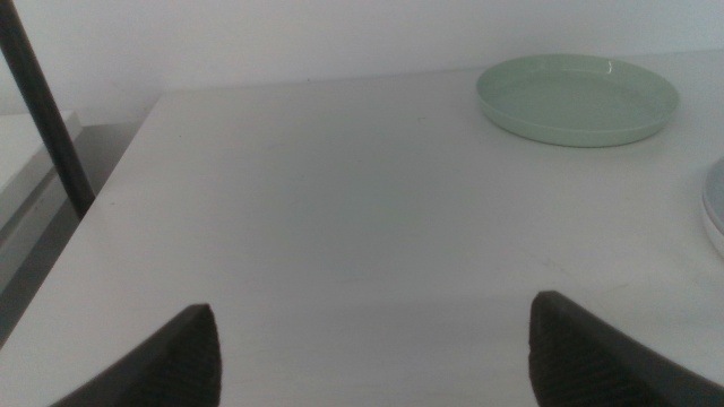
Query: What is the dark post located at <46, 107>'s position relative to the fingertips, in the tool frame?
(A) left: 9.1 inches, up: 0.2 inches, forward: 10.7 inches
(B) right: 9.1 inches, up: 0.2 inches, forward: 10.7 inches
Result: (A)
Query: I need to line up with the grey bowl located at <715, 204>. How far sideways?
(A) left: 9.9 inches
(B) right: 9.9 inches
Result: (B)
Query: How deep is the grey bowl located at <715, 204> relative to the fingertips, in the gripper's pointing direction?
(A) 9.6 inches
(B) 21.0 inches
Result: (A)
